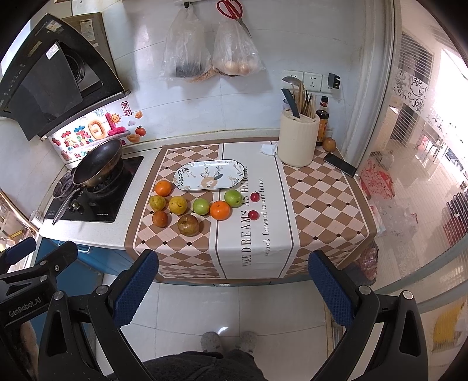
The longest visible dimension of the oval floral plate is 28.4 cm.
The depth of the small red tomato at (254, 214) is 56.9 cm.
